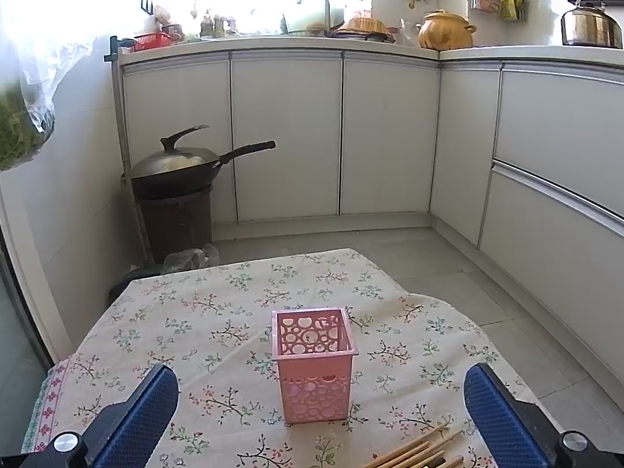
Operator: Please, the length of the pink lattice holder at pixel <321, 357>? Use a full sentence.
Robot: The true length of the pink lattice holder at pixel <321, 357>, not its pixel size, is 12.0 cm.
Operator: How wide is the pink lattice holder at pixel <321, 357> from the gripper's point of view? Use a full sentence.
Robot: The estimated width of the pink lattice holder at pixel <321, 357> is 6.7 cm.
Operator: What's the camera depth reading for the pink lattice holder at pixel <321, 357>? Use a full sentence.
Robot: The camera is separated from the pink lattice holder at pixel <321, 357> by 30.6 cm.
Operator: What's the z-distance of the cloth at pixel <228, 456> from the camera? Use a full sentence.
Robot: From the look of it, the cloth at pixel <228, 456> is 31.2 cm from the camera.
